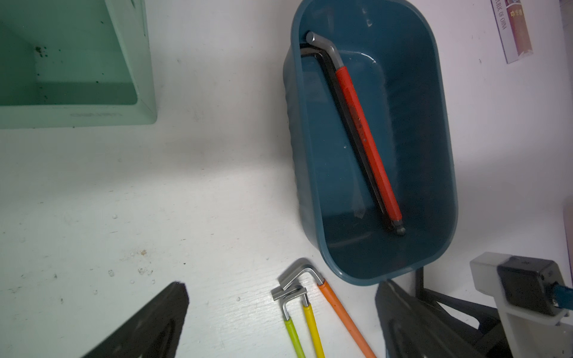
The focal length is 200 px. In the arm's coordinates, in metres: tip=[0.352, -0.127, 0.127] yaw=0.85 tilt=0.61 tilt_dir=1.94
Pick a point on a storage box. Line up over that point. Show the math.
Storage box: pixel (76, 77)
Going straight down, the gripper lands at: (247, 236)
Offset right in the picture ≈ -0.145 m
Offset up in the picture ≈ 0.133 m
Picture right, in the arm's axes = (cos(yaw), sin(yaw)) = (cos(0.85), sin(0.85)) = (0.660, 0.751)
Picture up, in the arm's axes = (-sin(yaw), cos(yaw)) = (-0.751, 0.660)
Move = offset right × picture right + offset up × picture up = -0.145 × (0.660, 0.751) + 0.133 × (-0.751, 0.660) = (-0.196, -0.021) m
Goal = tip + move = (0.352, -0.127) + (-0.196, -0.021) = (0.156, -0.148) m
Distance to move = √((-0.196)² + (-0.021)²) = 0.197 m
Lined up to begin with (within 0.02 m)? 0.197 ≥ 0.02, so no
